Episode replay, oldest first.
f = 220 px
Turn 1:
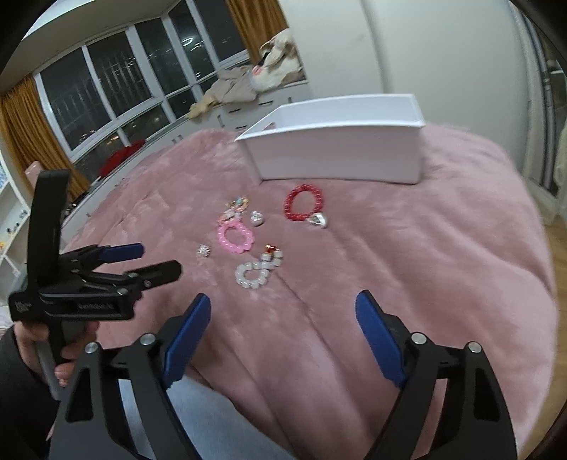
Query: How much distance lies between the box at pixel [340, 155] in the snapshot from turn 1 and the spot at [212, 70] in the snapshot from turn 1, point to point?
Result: 2743 mm
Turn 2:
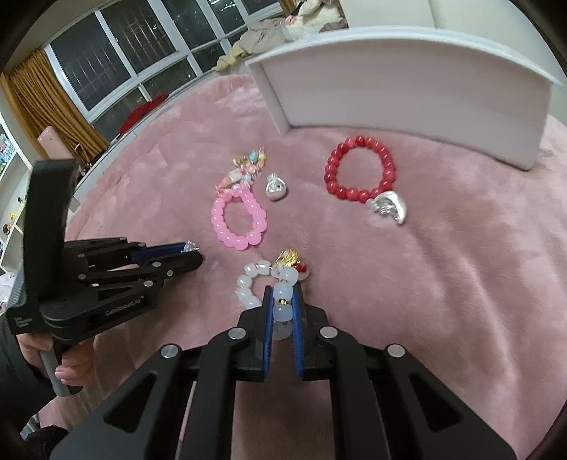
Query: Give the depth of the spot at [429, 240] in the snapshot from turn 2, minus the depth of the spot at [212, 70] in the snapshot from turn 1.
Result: -1902 mm
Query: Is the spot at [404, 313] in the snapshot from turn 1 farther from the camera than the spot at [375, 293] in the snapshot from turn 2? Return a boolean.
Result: true
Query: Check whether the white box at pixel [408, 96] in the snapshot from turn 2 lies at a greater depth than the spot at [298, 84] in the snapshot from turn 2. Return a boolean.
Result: false
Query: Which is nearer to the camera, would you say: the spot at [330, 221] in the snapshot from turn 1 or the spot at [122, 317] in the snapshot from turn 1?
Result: the spot at [122, 317] in the snapshot from turn 1
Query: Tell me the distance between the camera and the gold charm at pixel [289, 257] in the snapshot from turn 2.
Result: 135 mm
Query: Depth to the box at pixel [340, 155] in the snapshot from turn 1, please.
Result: 290 mm
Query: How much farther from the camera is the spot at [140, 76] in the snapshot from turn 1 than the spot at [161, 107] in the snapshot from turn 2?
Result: 322 mm
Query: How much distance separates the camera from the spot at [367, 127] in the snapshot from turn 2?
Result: 184 mm
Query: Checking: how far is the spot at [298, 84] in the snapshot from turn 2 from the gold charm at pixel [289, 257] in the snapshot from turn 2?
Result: 170 mm
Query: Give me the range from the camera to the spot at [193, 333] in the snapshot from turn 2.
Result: 131 mm
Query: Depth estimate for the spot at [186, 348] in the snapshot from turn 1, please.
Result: 77 mm
